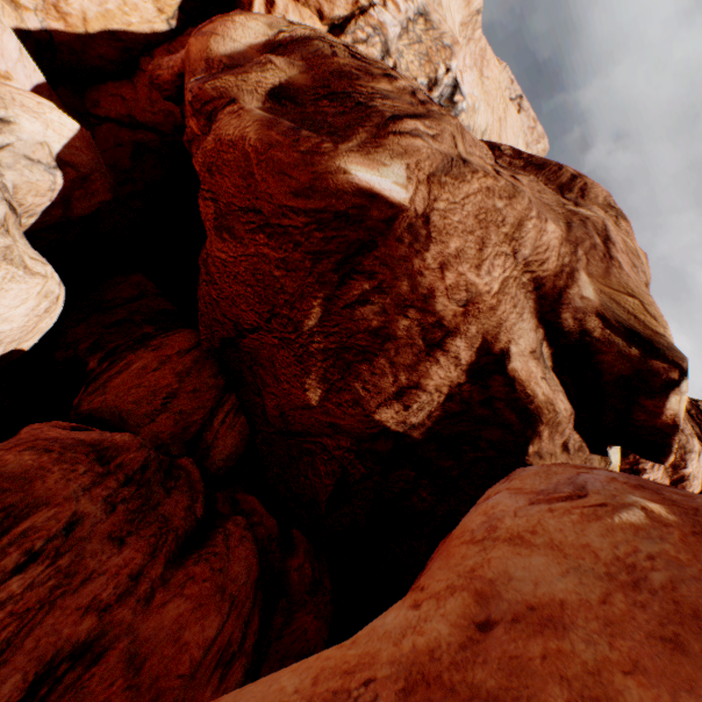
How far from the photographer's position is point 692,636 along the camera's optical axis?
413 centimetres

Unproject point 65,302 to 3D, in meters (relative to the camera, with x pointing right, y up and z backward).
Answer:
(-12.16, 2.08, -15.81)

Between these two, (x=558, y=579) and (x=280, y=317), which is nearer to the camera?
(x=558, y=579)

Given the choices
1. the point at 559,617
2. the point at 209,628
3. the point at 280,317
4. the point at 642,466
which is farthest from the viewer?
the point at 642,466

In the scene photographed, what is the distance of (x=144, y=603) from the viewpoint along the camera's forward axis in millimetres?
6216

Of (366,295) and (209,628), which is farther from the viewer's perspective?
(366,295)

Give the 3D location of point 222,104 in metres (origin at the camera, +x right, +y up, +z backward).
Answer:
(-3.80, 7.33, -10.86)

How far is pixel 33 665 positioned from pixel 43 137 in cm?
1146

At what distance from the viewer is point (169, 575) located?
677cm

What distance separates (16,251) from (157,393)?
6.27 meters

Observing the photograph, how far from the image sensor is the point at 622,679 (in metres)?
3.69

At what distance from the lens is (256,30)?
45.7 ft

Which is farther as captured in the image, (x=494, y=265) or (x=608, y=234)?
(x=608, y=234)

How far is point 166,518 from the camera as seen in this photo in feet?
24.3

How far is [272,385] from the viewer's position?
37.2 ft

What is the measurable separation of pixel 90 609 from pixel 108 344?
11147mm

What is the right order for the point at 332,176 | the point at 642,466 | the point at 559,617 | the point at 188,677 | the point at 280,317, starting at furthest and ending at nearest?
the point at 642,466 → the point at 280,317 → the point at 332,176 → the point at 188,677 → the point at 559,617

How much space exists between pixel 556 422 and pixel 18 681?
1179 centimetres

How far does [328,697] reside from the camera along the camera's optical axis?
341cm

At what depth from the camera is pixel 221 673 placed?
21.2 ft

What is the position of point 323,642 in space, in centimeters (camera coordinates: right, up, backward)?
(-64, -682, -888)

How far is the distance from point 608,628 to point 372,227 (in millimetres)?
8006

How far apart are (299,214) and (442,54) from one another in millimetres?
23306
